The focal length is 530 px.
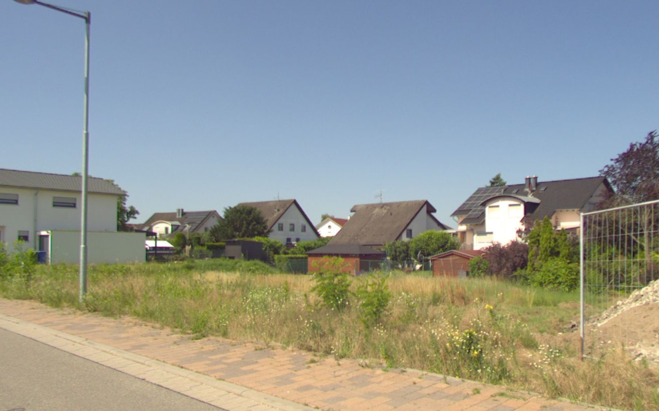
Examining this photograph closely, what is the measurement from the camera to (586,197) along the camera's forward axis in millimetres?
52676

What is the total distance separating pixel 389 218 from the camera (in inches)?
2854

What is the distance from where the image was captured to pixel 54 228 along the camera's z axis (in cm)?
4174

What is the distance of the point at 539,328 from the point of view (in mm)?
16335

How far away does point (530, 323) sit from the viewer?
17.3 metres

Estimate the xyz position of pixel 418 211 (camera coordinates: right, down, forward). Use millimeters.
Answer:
(11960, 806, 70326)

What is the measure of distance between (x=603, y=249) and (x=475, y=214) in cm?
2709

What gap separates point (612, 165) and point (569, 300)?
9611 mm

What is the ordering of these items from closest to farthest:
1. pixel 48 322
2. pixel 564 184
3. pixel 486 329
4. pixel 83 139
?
pixel 48 322 → pixel 83 139 → pixel 486 329 → pixel 564 184

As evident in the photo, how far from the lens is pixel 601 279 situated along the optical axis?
3116cm

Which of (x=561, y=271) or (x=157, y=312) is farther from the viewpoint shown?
(x=561, y=271)

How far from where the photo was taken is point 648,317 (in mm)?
10026

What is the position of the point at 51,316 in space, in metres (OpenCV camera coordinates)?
(-5.47, 2.15, 10.70)

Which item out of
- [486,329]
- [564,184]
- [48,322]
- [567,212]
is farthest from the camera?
[564,184]

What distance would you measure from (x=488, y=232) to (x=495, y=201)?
3407 mm

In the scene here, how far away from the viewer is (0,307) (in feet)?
42.2

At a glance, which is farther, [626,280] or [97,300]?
[626,280]

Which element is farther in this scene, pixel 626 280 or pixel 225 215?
pixel 225 215

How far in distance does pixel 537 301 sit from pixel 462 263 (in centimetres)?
1451

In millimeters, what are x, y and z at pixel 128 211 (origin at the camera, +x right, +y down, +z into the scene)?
(-28500, 896, 77544)

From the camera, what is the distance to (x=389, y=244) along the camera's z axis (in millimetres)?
66554

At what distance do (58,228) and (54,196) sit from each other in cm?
240

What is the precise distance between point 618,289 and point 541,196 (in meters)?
27.3
